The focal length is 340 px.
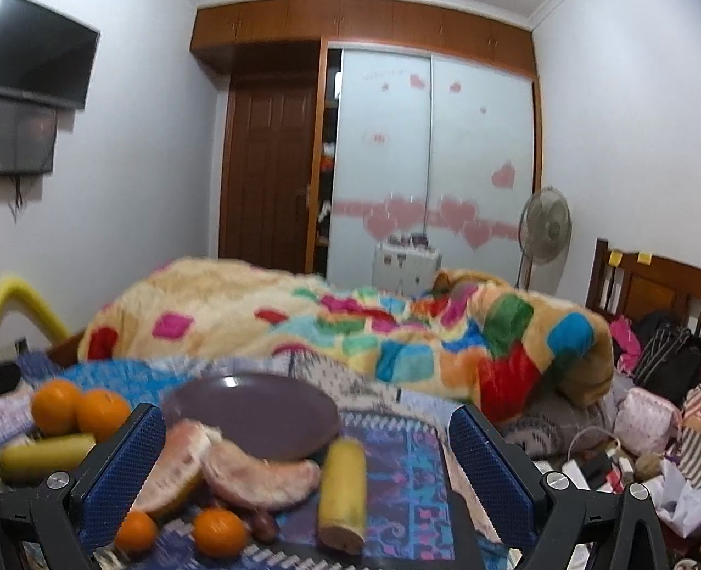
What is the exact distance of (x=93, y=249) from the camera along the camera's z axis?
134.9 centimetres

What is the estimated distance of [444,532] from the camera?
20.7cm

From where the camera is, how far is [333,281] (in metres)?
2.244

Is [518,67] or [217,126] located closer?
[518,67]

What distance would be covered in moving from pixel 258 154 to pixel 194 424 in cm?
279.7

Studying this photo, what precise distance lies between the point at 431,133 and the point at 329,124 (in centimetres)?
69.0

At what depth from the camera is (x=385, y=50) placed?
1944mm

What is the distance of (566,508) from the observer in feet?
0.173

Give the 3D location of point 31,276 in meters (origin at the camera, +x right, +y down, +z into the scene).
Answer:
(-1.299, -0.075, 0.936)

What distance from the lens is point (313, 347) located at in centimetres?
62.1

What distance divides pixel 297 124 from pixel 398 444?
2.789 metres

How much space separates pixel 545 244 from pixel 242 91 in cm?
265.3

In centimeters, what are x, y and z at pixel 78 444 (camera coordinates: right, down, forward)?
(-22.9, 13.3, 19.6)

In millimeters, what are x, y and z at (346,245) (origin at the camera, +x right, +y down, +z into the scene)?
(-26, -256, 2210)

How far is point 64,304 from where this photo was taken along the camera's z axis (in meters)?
1.157

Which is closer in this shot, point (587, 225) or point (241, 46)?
point (587, 225)

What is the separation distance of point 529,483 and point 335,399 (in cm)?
35.6

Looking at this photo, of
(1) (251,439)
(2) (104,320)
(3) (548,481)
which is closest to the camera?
(3) (548,481)

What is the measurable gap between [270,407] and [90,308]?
156.9cm

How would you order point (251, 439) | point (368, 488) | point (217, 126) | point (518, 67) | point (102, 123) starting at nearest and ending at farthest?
point (368, 488)
point (251, 439)
point (102, 123)
point (518, 67)
point (217, 126)

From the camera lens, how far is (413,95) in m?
2.001

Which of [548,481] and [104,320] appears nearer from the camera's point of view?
[548,481]

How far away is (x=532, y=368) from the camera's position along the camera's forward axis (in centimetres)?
56.6
